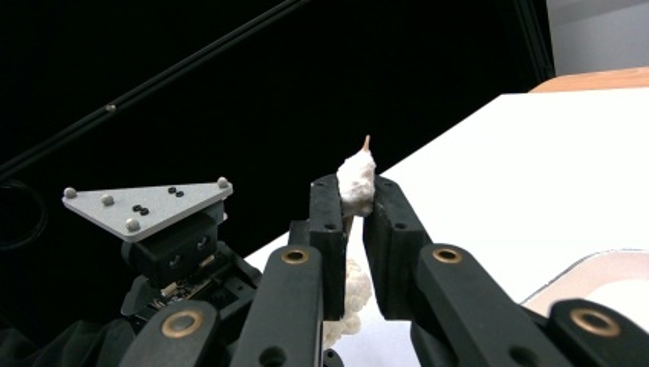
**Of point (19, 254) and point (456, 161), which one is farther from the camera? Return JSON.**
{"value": "point (19, 254)"}

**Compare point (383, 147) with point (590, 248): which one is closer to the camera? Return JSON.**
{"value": "point (590, 248)"}

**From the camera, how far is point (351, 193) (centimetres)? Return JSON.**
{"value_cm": 10.2}

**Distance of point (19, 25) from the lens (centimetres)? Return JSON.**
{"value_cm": 92.2}

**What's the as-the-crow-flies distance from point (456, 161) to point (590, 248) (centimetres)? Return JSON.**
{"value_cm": 21.3}

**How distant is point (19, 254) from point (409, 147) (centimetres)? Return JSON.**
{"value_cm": 139.3}

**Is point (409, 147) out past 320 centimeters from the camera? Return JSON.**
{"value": false}

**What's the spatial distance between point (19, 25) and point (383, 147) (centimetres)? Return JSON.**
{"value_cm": 117.5}

